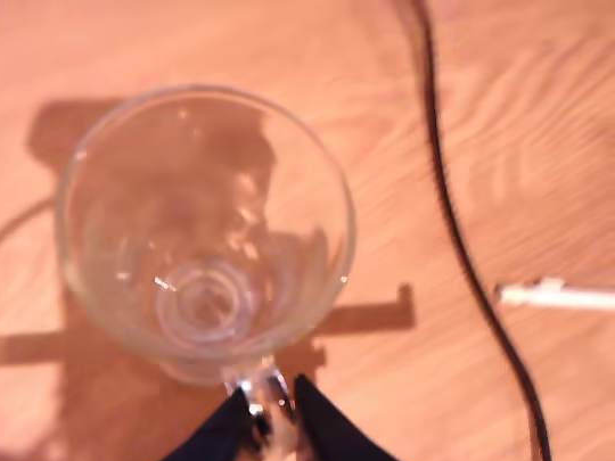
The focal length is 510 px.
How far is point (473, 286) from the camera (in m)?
0.243
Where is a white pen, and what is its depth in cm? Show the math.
Location: (558, 296)
Edges: (554, 308), (556, 278)
Size in the image = √((556 − 554)² + (308 − 278)²) = 30 px
True size ≈ 1.4 cm
Distance from the camera = focal length × true size ÷ size in the image = 510 × 1.4 ÷ 30 = 23.8 cm
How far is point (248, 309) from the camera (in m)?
0.151
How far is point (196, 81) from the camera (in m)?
0.232
